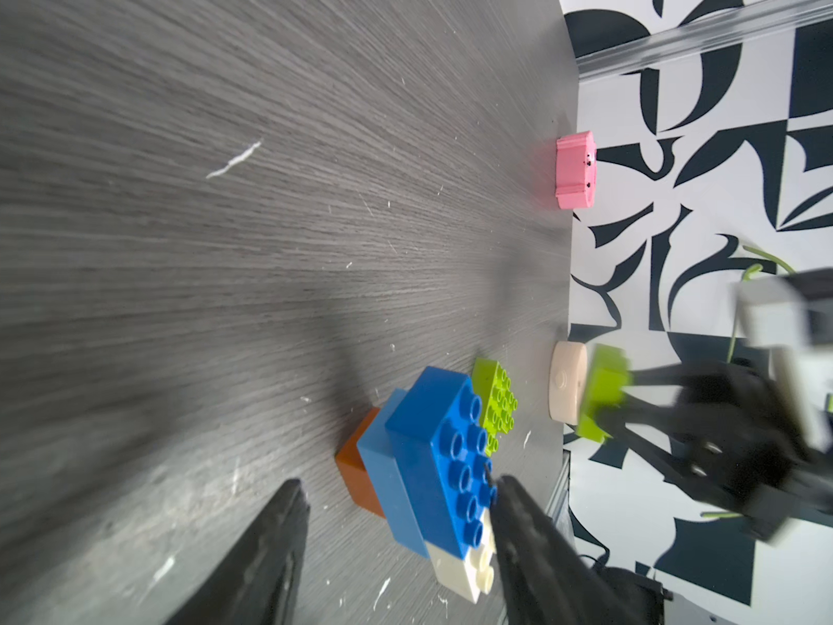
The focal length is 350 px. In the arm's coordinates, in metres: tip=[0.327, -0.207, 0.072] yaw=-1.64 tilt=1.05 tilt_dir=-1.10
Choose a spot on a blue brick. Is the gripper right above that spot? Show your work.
Blue brick: pixel (438, 437)
Going straight down, the gripper lands at: (267, 449)
Gap right in the image: about 0.027 m
Gap up in the image: about 0.007 m
Image right, in the arm's axes = (cos(yaw), sin(yaw)) = (cos(-1.64), sin(-1.64)) = (-0.069, -0.998)
Image up, in the arm's axes = (-sin(yaw), cos(yaw)) = (0.998, -0.069)
Move = gap right * image right + gap up * image up = 0.027 * (-0.069, -0.998) + 0.007 * (0.998, -0.069) = (0.005, -0.027) m
Target = tip + move = (0.327, -0.207) + (0.005, -0.027) = (0.332, -0.234) m
Distance to move = sqrt(0.005^2 + (-0.027)^2) = 0.027 m
Lined up (within 0.02 m)? 0.027 >= 0.02, so no
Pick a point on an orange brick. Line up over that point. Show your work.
Orange brick: pixel (348, 459)
Going straight down, the gripper lands at: (267, 449)
Gap right in the image: about 0.038 m
Gap up in the image: about -0.016 m
Image right, in the arm's axes = (cos(yaw), sin(yaw)) = (cos(-1.64), sin(-1.64)) = (-0.069, -0.998)
Image up, in the arm's axes = (-sin(yaw), cos(yaw)) = (0.998, -0.069)
Move = gap right * image right + gap up * image up = 0.038 * (-0.069, -0.998) + (-0.016) * (0.998, -0.069) = (-0.019, -0.037) m
Target = tip + move = (0.327, -0.207) + (-0.019, -0.037) = (0.308, -0.244) m
Distance to move = sqrt((-0.019)^2 + (-0.037)^2) = 0.042 m
Lined up already (within 0.02 m)? 0.042 >= 0.02, so no
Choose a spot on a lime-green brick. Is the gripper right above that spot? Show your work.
Lime-green brick: pixel (608, 378)
Going straight down, the gripper lands at: (267, 449)
Gap right in the image: about 0.209 m
Gap up in the image: about -0.004 m
Image right, in the arm's axes = (cos(yaw), sin(yaw)) = (cos(-1.64), sin(-1.64)) = (-0.069, -0.998)
Image up, in the arm's axes = (-sin(yaw), cos(yaw)) = (0.998, -0.069)
Move = gap right * image right + gap up * image up = 0.209 * (-0.069, -0.998) + (-0.004) * (0.998, -0.069) = (-0.018, -0.208) m
Target = tip + move = (0.327, -0.207) + (-0.018, -0.208) = (0.309, -0.415) m
Distance to move = sqrt((-0.018)^2 + (-0.208)^2) = 0.209 m
Lined up (within 0.02 m)? 0.209 >= 0.02, so no
